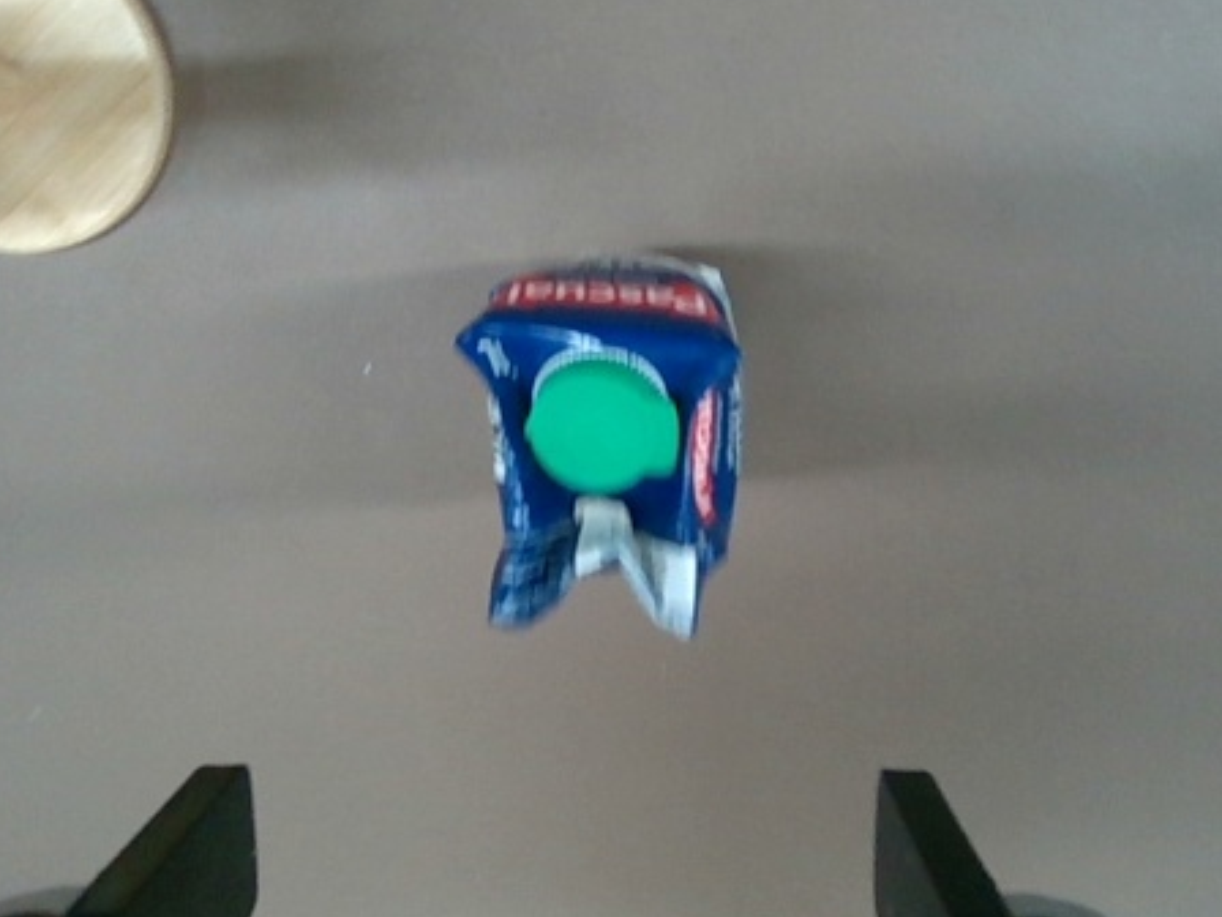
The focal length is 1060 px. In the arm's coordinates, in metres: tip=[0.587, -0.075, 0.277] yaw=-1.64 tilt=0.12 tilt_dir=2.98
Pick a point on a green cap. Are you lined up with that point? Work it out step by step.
Green cap: at (601, 427)
Going straight down, the gripper lands at: (613, 436)
Error right in the picture ≈ 0.003 m
Error up in the picture ≈ 0.044 m
Picture right, in the arm's axes = (cos(yaw), sin(yaw)) = (cos(-1.64), sin(-1.64)) = (-0.069, -0.998)
Picture up, in the arm's axes = (-sin(yaw), cos(yaw)) = (0.998, -0.069)
Move = error right · picture right + error up · picture up = 0.003 · (-0.069, -0.998) + 0.044 · (0.998, -0.069) = (0.044, -0.006) m
New position = tip + move = (0.587, -0.075) + (0.044, -0.006) = (0.631, -0.081) m
Length of the move = √(0.044² + (-0.006)²) = 0.044 m
Lined up (within 0.02 m)? 0.044 ≥ 0.02, so no
